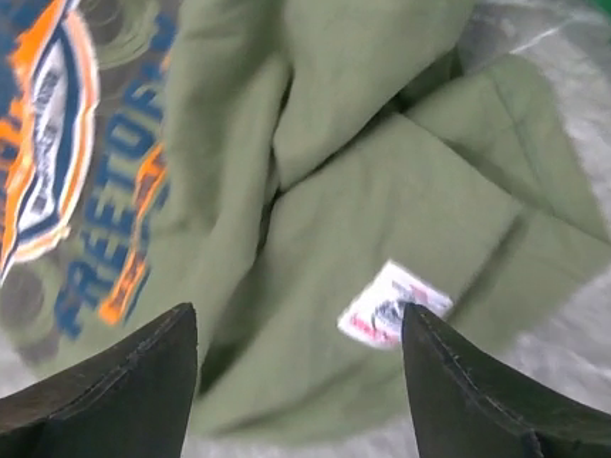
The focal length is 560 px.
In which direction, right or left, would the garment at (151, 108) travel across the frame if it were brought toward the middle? right
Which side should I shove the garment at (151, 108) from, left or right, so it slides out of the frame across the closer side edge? right
